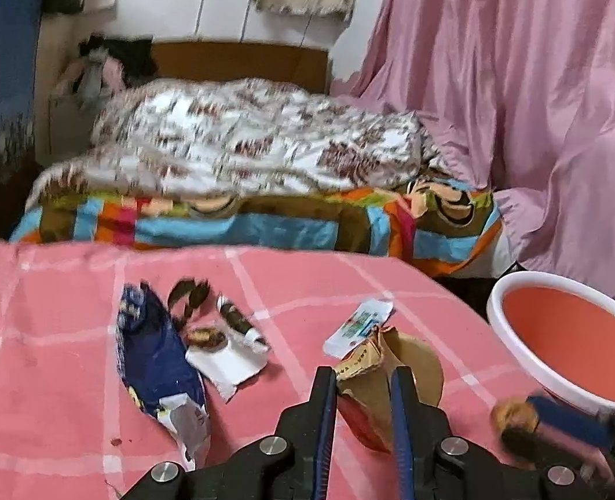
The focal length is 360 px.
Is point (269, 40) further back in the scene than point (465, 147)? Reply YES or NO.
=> YES
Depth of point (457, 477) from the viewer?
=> 59 millimeters
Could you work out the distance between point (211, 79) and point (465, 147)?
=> 1822 millimeters
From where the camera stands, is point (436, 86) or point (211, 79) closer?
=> Point (436, 86)
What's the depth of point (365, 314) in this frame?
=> 251 millimeters
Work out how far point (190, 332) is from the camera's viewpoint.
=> 218 millimeters
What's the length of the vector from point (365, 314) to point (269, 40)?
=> 2634 millimeters
